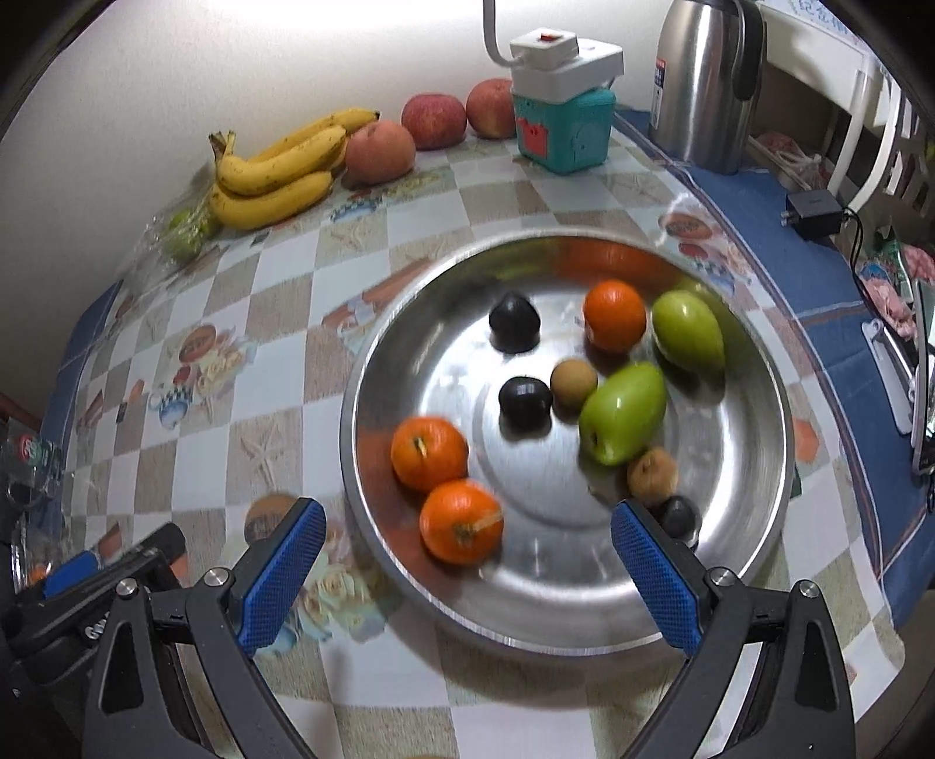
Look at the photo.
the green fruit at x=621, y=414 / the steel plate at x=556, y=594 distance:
0.089 meters.
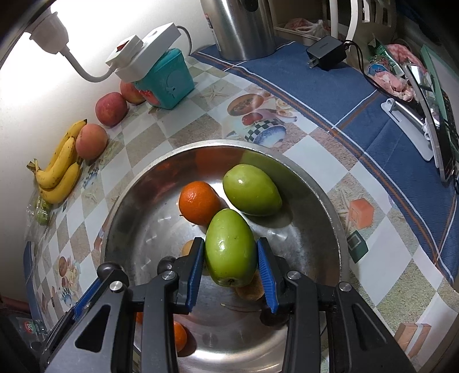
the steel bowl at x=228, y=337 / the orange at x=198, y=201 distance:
0.130 meters.
